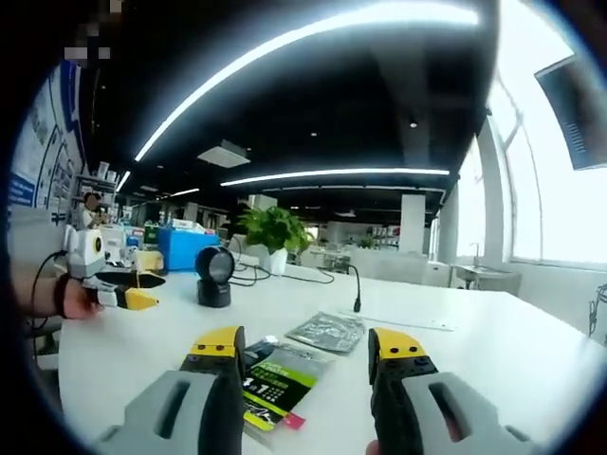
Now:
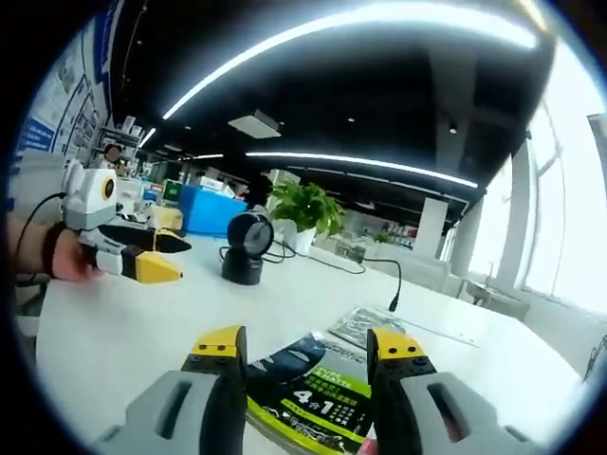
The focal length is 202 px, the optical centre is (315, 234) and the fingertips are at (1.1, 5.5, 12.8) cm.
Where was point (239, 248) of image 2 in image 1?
[208, 278]
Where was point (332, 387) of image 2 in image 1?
[271, 375]
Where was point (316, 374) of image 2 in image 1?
[261, 367]
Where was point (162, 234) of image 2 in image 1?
[142, 274]
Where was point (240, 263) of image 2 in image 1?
[211, 290]
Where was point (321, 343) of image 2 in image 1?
[272, 344]
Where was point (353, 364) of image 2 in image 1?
[296, 359]
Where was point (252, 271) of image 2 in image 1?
[221, 295]
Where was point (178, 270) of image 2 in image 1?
[155, 298]
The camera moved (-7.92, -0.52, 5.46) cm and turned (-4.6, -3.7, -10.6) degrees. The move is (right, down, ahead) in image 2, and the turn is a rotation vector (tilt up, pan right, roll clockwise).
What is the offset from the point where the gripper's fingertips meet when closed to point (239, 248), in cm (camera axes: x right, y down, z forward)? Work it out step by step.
In image 1: (208, 278)
Lens distortion: too large to triangulate
Depth ≈ 34.5 cm
Right of the camera ≈ -13.7 cm
Down from the camera ≈ 2.6 cm
Offset = (right, down, depth) − fingertips = (-13.7, 2.6, 34.5) − (1.1, 5.5, 12.8) = (-14.8, -2.9, 21.7) cm
Would closing now pinch that exact spot? no
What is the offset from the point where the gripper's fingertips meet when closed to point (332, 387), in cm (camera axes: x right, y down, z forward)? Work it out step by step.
In image 1: (271, 375)
Lens distortion: too large to triangulate
Depth ≈ 14.3 cm
Right of the camera ≈ 1.5 cm
Down from the camera ≈ 13.8 cm
Offset = (right, down, depth) − fingertips = (1.5, 13.8, 14.3) − (1.1, 5.5, 12.8) = (0.4, 8.3, 1.5) cm
Would closing now pinch that exact spot? no
